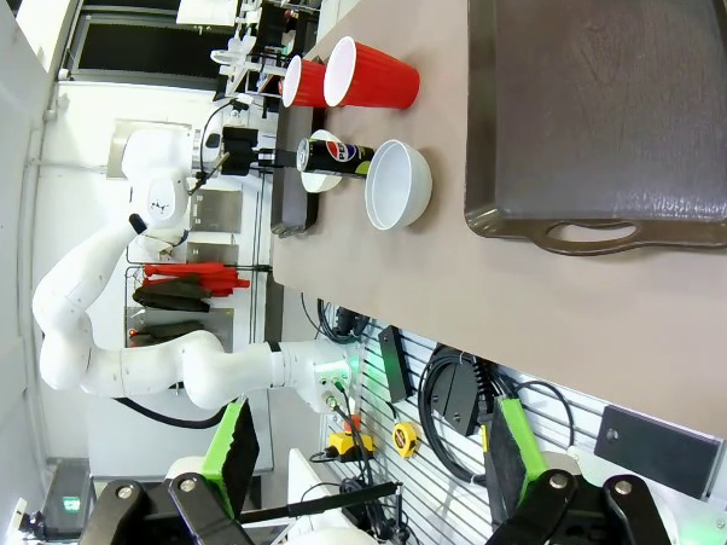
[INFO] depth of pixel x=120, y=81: 328 centimeters
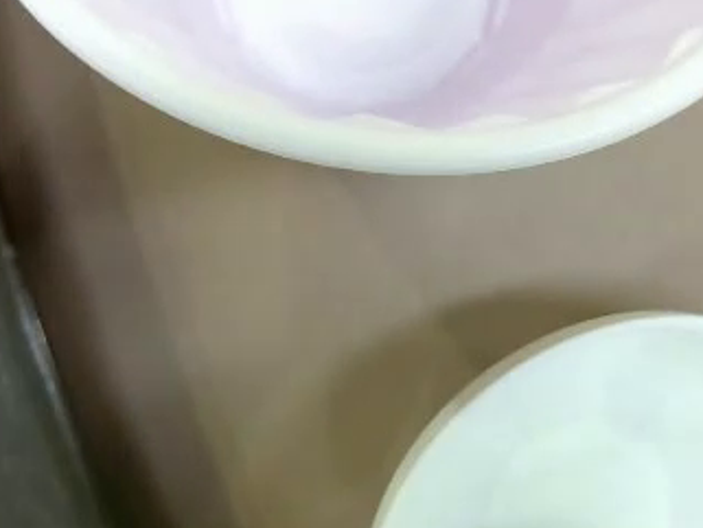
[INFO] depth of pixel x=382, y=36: 18 centimeters
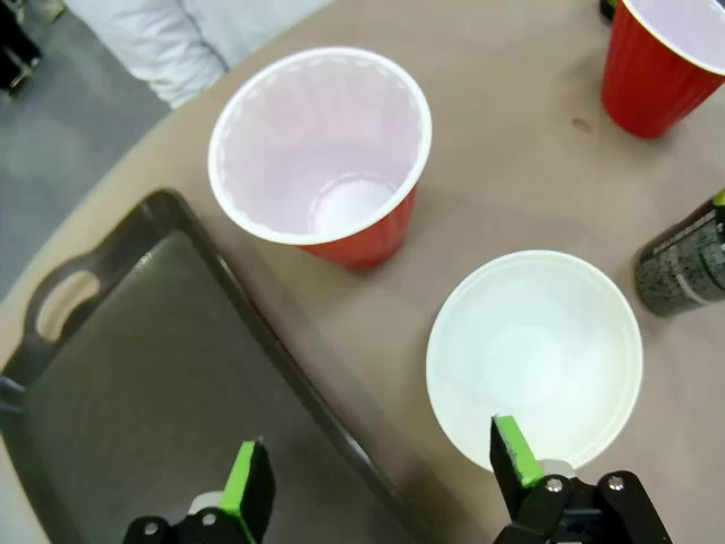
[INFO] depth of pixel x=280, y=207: 24 centimeters
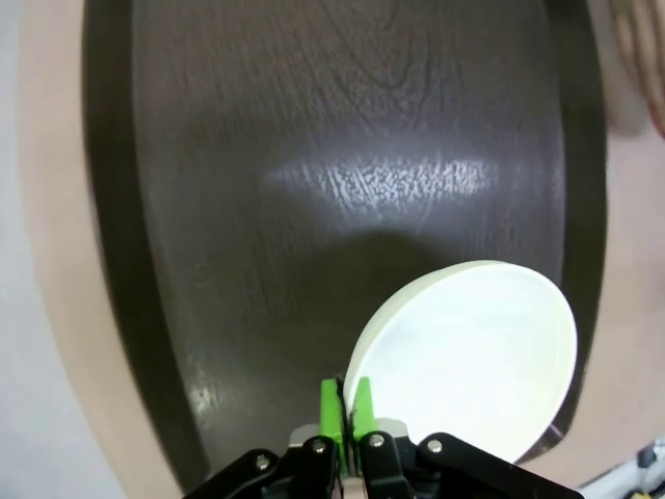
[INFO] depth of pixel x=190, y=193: 19 centimeters
